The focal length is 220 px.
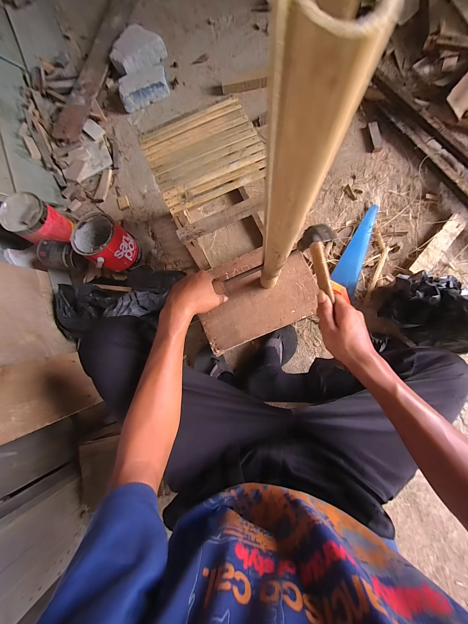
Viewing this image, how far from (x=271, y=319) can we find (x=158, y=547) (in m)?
0.451

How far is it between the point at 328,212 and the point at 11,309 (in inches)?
42.46

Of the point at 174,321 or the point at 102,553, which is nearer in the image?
the point at 102,553

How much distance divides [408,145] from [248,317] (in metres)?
0.863

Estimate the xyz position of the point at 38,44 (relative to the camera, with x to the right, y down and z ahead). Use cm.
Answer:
(-100.9, -138.4, 114.6)

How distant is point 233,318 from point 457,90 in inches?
41.65

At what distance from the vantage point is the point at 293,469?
350mm

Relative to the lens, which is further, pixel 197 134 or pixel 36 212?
pixel 36 212

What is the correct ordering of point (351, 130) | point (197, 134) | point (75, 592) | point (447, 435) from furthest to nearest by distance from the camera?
1. point (351, 130)
2. point (197, 134)
3. point (447, 435)
4. point (75, 592)

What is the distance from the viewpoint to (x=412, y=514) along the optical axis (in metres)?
0.647

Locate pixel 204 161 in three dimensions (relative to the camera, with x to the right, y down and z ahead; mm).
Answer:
(-70, -359, 530)

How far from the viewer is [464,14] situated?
2.484 ft

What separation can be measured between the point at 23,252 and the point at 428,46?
164.3 centimetres

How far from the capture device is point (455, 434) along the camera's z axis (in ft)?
0.925

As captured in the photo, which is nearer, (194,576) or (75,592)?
(75,592)

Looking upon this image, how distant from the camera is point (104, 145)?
0.964 m

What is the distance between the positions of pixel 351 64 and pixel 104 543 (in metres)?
0.391

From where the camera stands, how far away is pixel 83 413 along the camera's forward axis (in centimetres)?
75.1

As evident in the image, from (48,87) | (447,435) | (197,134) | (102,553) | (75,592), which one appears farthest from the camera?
(48,87)

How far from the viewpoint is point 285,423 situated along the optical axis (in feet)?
1.404

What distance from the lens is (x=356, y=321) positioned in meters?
0.345

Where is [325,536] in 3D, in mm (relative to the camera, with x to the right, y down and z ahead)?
(95, 233, 230)

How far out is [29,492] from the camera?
0.610 metres
